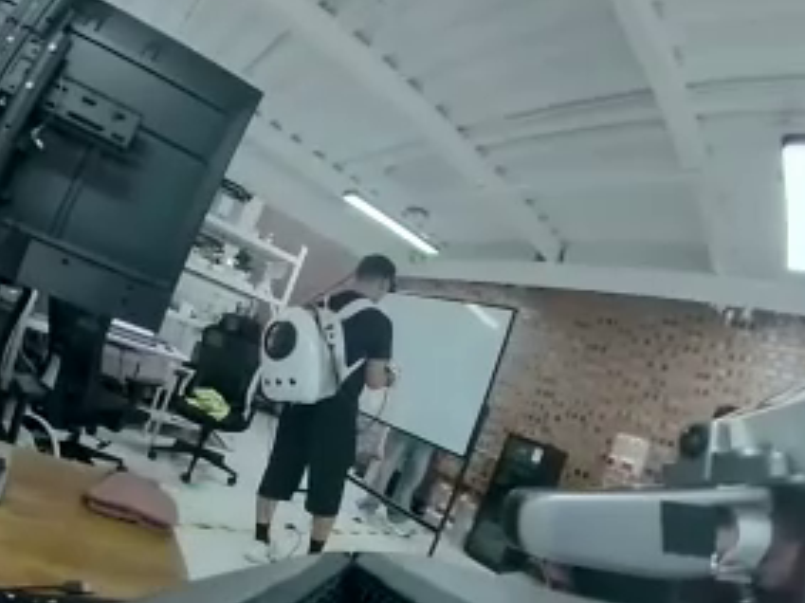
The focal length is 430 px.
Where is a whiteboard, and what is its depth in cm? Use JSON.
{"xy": [448, 345], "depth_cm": 254.1}
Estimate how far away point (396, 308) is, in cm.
298.5
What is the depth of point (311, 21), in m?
2.006
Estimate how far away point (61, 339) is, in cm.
182.6
